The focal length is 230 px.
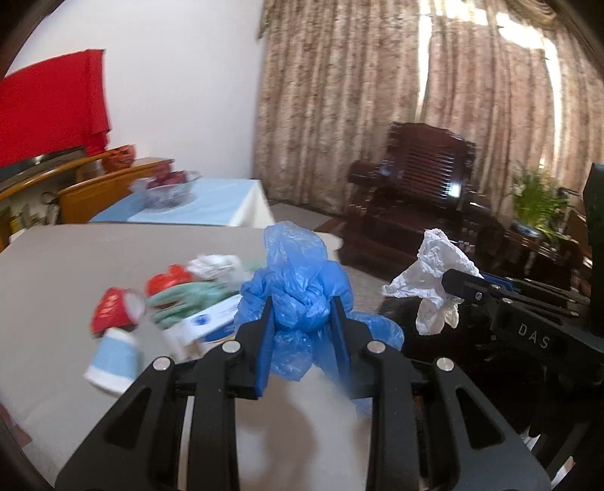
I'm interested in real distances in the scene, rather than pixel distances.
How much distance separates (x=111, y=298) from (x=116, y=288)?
2.7cm

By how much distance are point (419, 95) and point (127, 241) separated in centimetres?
214.3

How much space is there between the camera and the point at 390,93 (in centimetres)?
155.0

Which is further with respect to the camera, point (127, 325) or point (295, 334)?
point (127, 325)

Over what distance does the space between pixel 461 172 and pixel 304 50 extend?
188.6cm

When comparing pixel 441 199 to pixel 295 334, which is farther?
pixel 441 199

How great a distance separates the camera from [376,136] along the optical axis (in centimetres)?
177.0

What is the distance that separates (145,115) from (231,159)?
1.137 m

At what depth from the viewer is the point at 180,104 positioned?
1.511 metres

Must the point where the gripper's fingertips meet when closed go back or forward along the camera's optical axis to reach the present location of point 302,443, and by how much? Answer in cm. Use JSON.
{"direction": "forward", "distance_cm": 3.3}

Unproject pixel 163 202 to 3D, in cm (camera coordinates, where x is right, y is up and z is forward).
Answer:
(-45.3, 14.7, 63.9)

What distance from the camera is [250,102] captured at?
86.53 inches

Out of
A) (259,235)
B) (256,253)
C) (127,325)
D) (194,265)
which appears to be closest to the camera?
(127,325)

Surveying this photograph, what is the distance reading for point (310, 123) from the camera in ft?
6.635

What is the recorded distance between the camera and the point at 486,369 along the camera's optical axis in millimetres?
302

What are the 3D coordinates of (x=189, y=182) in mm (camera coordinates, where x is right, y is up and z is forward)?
(-378, 215, 679)

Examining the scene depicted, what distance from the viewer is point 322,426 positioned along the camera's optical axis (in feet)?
0.595

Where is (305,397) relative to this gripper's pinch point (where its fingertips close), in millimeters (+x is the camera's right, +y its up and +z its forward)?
(1, -125, 83)

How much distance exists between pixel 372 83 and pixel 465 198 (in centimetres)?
131.8

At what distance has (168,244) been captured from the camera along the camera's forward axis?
46.5cm

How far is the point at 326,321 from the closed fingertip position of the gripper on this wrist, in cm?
2.0

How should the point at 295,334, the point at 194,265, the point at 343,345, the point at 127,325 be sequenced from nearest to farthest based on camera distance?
the point at 343,345, the point at 295,334, the point at 127,325, the point at 194,265

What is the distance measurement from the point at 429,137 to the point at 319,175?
3.620ft

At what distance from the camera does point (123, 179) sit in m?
1.018

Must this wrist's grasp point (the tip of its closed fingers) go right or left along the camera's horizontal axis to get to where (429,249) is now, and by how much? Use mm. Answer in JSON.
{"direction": "right", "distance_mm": 101}

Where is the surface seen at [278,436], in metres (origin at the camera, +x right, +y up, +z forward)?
(-0.026, -0.181, 0.169)
